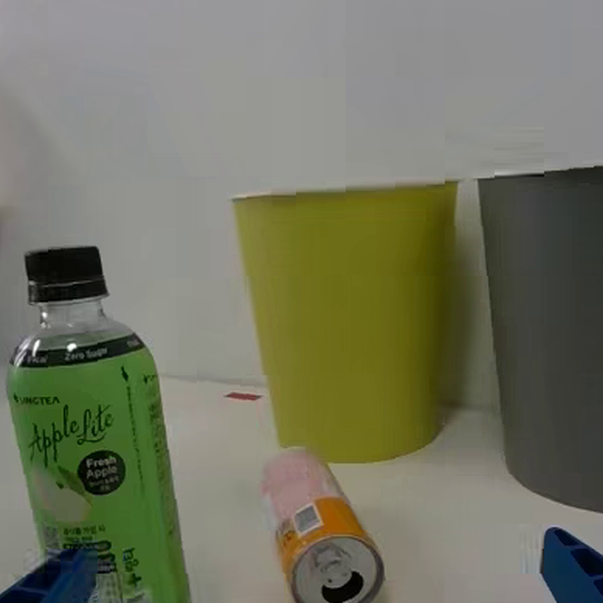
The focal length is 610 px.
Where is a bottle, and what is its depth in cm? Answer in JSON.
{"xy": [87, 411], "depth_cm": 24.5}
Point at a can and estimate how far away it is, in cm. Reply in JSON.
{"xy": [321, 549], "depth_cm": 31.8}
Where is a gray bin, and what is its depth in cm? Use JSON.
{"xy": [592, 301], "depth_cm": 37.0}
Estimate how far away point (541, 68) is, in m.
0.51
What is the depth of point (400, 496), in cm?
46.0
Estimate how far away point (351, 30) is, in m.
0.58
